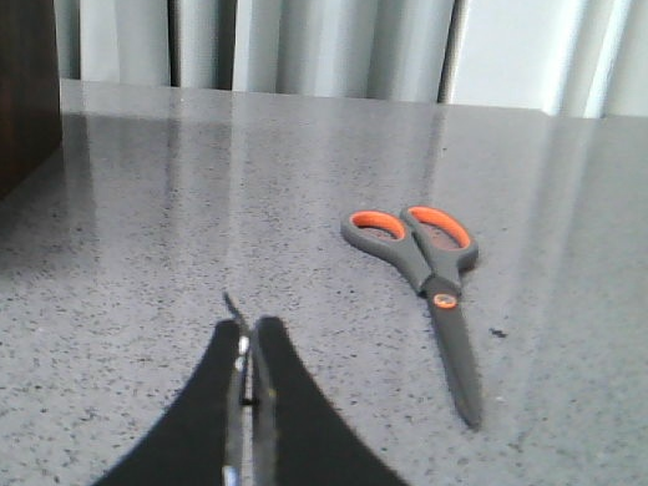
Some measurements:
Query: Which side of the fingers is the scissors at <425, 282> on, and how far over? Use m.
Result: 0.093 m right.
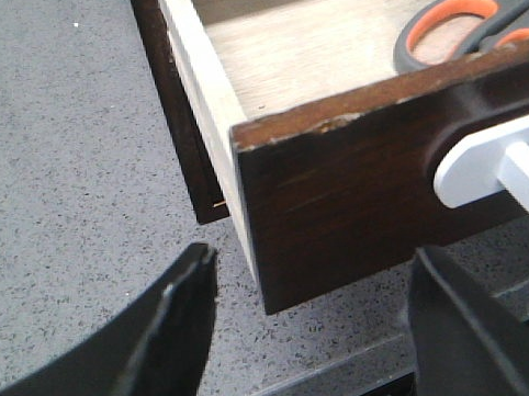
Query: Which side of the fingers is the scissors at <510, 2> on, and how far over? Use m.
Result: 0.106 m right.
